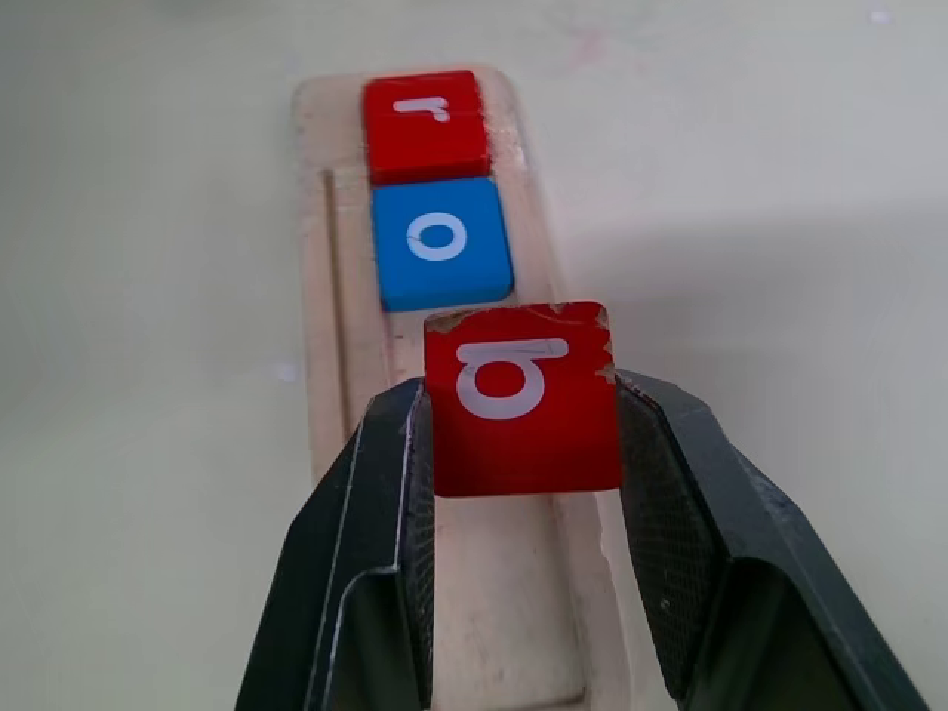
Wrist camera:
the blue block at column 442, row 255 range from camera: 14.4 cm
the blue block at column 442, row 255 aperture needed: 3.2 cm
